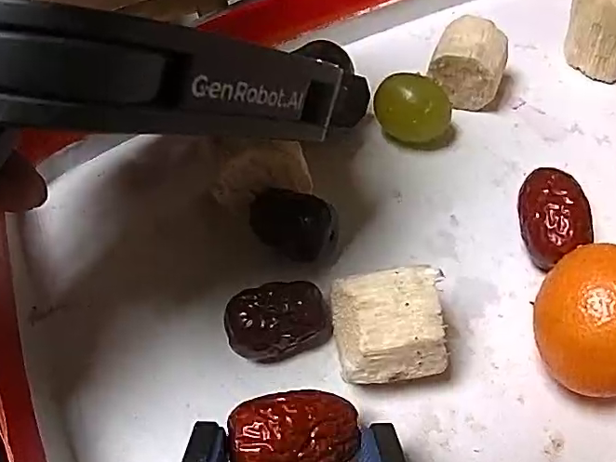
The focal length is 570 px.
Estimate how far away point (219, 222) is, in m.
0.184
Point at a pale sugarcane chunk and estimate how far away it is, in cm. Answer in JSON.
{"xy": [608, 16], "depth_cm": 17.1}
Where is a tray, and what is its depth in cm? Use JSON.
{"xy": [112, 284], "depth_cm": 17.8}
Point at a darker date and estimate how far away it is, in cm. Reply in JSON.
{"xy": [555, 221], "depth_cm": 14.3}
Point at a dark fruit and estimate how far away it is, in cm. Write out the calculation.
Pixel: (272, 322)
Edges: (265, 283), (287, 355)
Size in pixels = √((287 − 265)² + (355 − 283)²) = 75 px
Physical size ≈ 1.9 cm
Distance from the camera = focal length × physical size ÷ size in pixels = 570 × 1.9 ÷ 75 = 14.4 cm
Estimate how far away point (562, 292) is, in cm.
12.0
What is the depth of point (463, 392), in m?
0.138
